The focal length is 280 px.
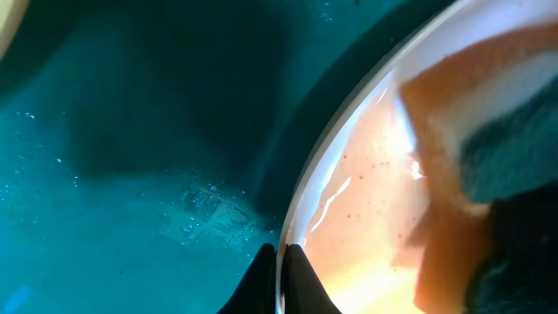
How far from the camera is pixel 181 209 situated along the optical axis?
0.10 meters

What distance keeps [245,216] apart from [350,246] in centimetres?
4.0

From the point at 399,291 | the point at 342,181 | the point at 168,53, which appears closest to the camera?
the point at 168,53

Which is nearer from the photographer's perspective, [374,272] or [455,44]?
[455,44]

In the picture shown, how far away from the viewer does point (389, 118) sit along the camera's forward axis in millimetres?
87

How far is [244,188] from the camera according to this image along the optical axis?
0.314ft

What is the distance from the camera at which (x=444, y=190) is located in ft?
0.32

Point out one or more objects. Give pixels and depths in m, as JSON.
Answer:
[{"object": "tray floor", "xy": [210, 214], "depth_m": 0.099}, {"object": "plate", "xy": [375, 192], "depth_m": 0.096}]

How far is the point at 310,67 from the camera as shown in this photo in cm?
7.9

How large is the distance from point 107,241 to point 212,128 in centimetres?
5.9

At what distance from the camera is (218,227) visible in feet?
0.34

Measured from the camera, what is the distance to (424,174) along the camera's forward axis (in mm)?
96

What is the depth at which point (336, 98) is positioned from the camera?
3.27 inches

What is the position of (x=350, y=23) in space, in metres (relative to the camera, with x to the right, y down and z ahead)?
(0.018, -0.035, 0.074)

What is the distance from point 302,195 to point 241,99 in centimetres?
3.7

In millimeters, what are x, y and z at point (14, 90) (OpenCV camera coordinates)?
(-69, -18, 73)

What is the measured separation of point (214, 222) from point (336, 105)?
0.06m

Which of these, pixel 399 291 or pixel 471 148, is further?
pixel 399 291
